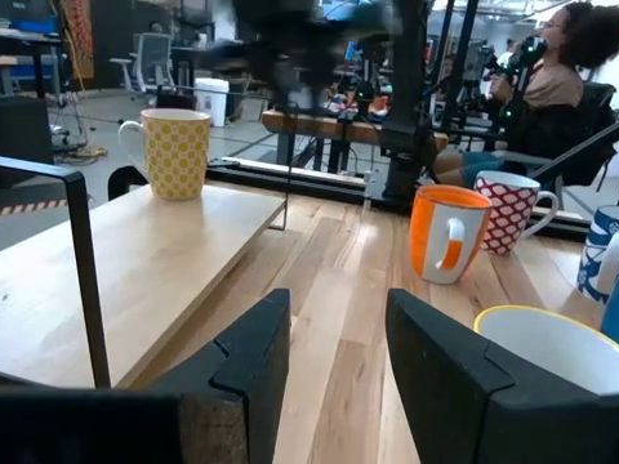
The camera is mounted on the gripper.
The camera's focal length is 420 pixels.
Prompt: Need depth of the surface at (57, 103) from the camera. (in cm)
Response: 412.4 centimeters, roughly.

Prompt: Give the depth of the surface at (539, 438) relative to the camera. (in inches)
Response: It's 1.9 inches away.

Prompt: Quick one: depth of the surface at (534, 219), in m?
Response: About 0.718 meters from the camera.

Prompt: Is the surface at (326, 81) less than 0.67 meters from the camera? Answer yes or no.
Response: Yes.

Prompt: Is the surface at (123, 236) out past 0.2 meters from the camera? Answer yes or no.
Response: Yes.

